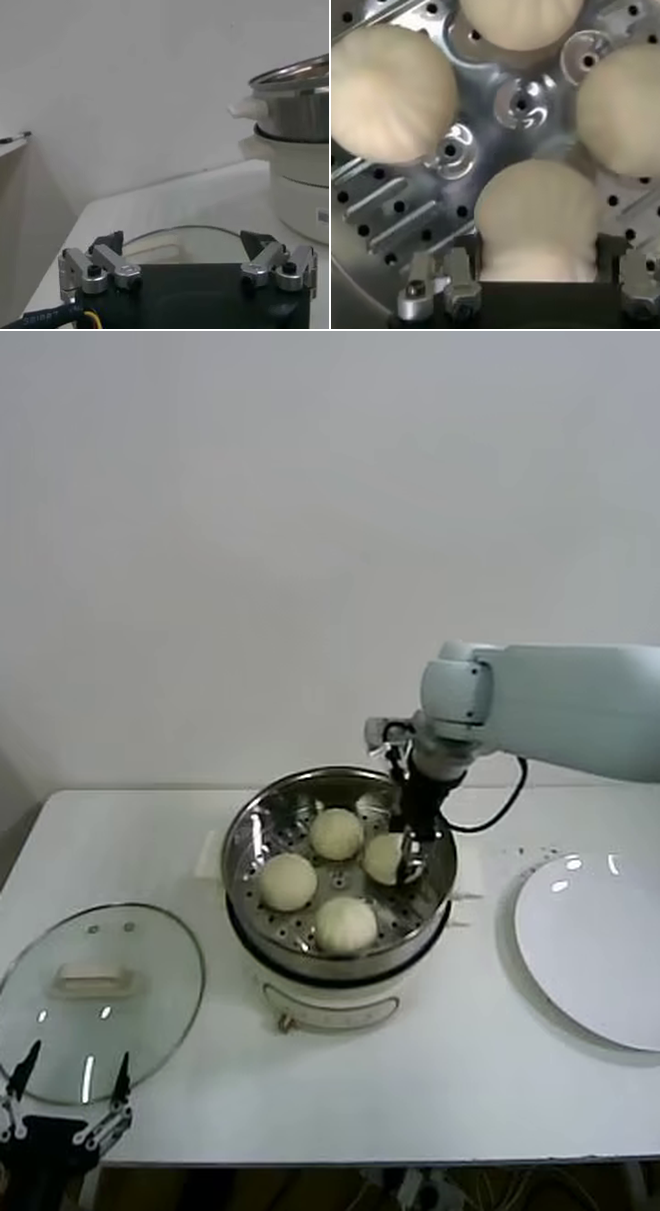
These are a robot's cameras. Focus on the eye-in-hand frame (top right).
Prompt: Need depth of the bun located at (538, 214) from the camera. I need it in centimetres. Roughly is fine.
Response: 22 centimetres

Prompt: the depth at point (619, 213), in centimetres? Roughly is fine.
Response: 25 centimetres

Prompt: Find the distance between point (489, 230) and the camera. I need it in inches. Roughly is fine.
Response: 9 inches

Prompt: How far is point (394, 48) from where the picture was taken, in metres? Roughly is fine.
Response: 0.21 metres

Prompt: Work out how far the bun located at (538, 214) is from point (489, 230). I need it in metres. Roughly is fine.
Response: 0.03 metres

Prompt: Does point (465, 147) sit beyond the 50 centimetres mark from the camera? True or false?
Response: false

